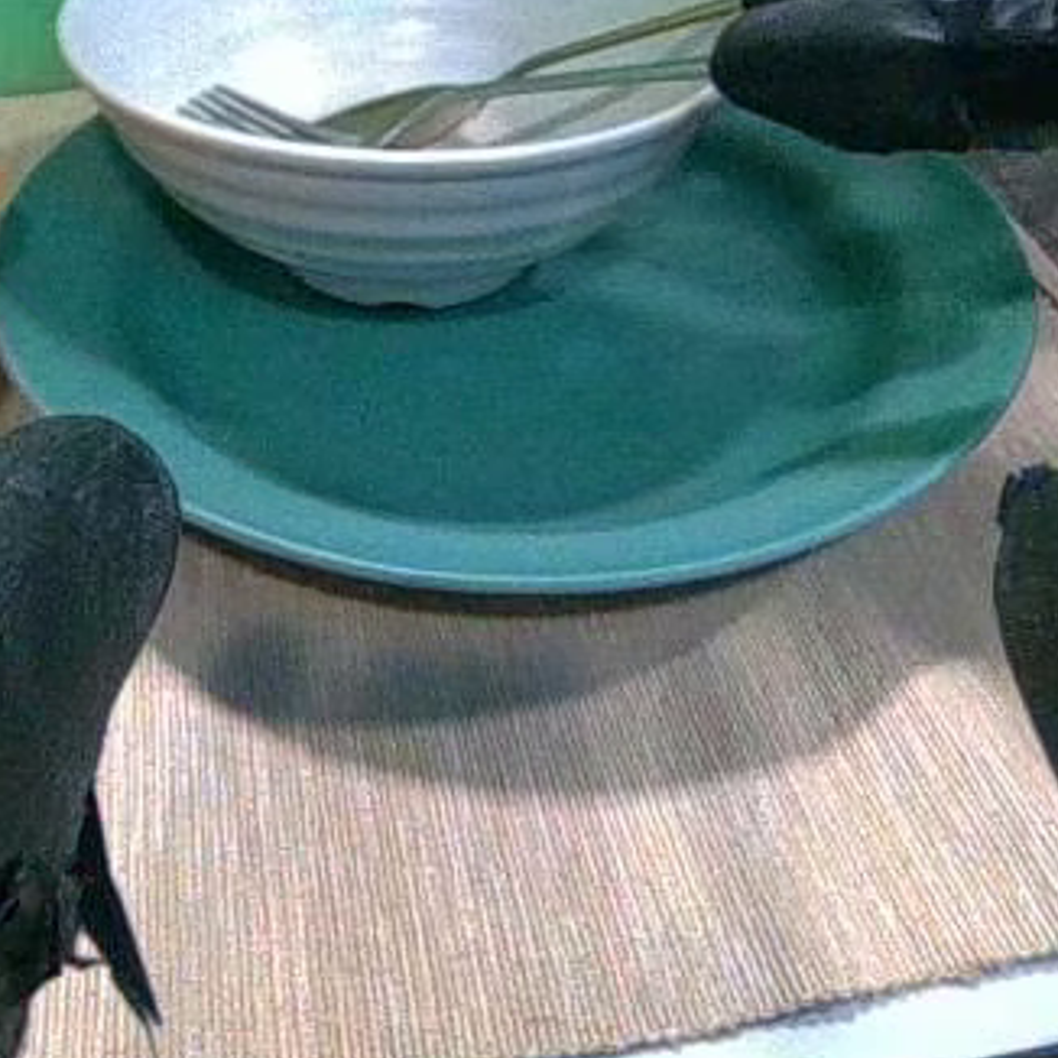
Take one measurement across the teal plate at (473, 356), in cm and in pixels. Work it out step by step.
True size: about 19.3 cm
Edge pixels: (9, 363), (1031, 348)
Size in the image = sqrt((1031 - 9)^2 + (363 - 348)^2) = 1022 px
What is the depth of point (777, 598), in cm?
24.1
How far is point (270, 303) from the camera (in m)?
0.30
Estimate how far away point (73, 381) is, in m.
0.25
